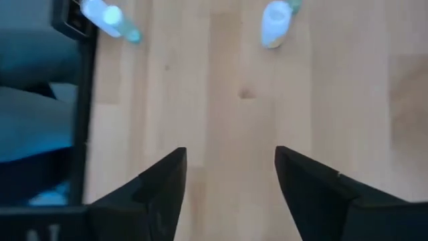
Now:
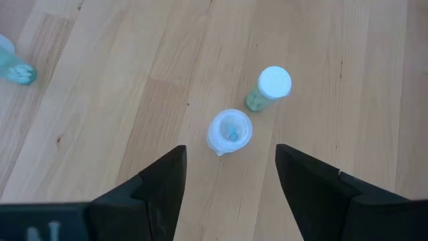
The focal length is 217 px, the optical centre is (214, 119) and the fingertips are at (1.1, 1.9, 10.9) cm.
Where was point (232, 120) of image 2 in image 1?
[277, 8]
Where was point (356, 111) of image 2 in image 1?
out of view
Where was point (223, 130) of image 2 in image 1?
[272, 15]
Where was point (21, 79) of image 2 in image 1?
[135, 38]
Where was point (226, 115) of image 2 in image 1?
[272, 6]
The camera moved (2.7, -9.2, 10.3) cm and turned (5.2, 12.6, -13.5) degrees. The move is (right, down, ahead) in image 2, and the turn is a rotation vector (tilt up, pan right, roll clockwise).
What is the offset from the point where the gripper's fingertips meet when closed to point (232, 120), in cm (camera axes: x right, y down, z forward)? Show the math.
In image 1: (277, 8)
Lens distortion: small
Corrected for the turn = (277, 8) rotated by (-5.2, -12.6, 13.5) degrees = (246, 47)
Shift in y = 47 - 120 = -73 px
Pixels from centre = 47 - 119 = -72 px
Depth = (focal length * move down - pixels from centre * move ahead) / shift = (217 * (-9.2) - (-72) * 10.3) / (-73) = (-1996.4 - (-741.6)) / (-73) = -1254.8 / (-73) = 17.2 cm
Right of the camera = (x - centre x) * depth / focal length = (232 - 214) * 17.2 / 217 = 1.4 cm
Down from the camera = (y - centre y) * depth / focal length = (120 - 119) * 17.2 / 217 = 0.1 cm
Offset = (right, down, depth) - fingertips = (1.4, 0.1, 17.2) - (1.1, 1.9, 10.9) = (0.3, -1.8, 6.3) cm
Between the fingers? no
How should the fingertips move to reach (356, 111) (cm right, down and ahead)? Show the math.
In image 1: out of view, so can't triangulate
Estimated depth ~ 23.8 cm
Right of the camera ~ 15.8 cm
Down from the camera ~ -0.9 cm
Offset = (right, down, depth) - fingertips = (15.8, -0.9, 23.8) - (1.1, 1.9, 10.9) = (14.7, -2.8, 12.9) cm
Between the fingers? no
